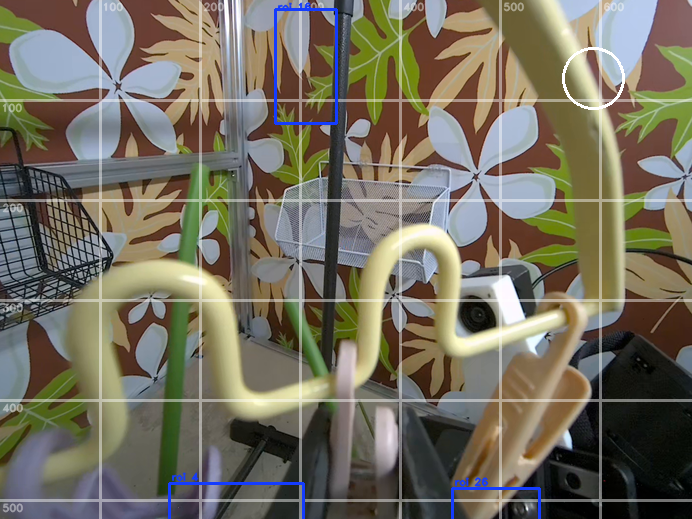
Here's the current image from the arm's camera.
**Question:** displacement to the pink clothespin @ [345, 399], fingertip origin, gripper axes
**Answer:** 6 mm left, 20 mm up and 8 mm back.

